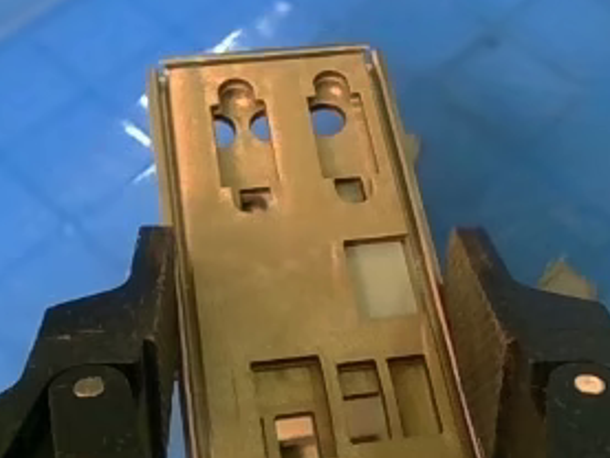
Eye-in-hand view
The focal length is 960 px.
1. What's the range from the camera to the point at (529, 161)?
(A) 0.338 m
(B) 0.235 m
B
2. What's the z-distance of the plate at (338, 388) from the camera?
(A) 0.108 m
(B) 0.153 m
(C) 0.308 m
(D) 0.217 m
B
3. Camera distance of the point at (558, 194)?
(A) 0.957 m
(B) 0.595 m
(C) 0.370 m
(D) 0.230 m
D
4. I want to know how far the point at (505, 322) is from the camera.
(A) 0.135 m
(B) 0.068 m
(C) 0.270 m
A
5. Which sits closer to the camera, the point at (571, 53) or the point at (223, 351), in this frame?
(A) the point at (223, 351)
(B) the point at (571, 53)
A
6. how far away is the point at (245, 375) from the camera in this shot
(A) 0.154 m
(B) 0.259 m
A
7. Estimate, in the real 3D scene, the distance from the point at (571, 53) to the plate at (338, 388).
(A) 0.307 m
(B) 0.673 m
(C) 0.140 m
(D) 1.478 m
C
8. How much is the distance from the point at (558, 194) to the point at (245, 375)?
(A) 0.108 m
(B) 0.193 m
A
